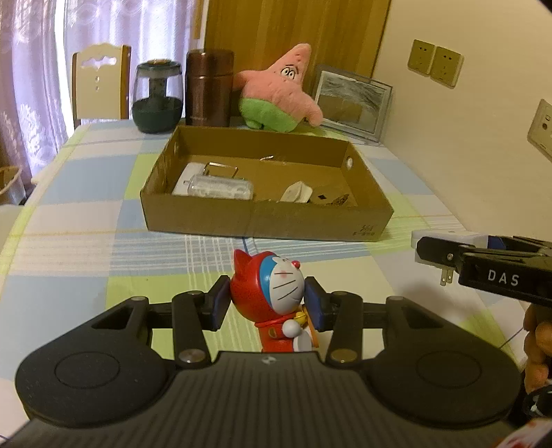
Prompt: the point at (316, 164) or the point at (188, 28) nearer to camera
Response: The point at (316, 164)

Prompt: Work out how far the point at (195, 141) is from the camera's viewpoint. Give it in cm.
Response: Approximately 45.0 centimetres

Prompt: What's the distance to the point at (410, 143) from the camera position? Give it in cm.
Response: Approximately 58.5 centimetres

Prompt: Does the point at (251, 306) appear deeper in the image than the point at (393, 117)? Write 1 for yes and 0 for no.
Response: 0

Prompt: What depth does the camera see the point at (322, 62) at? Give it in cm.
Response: Approximately 60.5 centimetres

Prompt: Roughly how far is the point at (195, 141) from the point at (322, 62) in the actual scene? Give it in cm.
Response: Approximately 43.4 centimetres

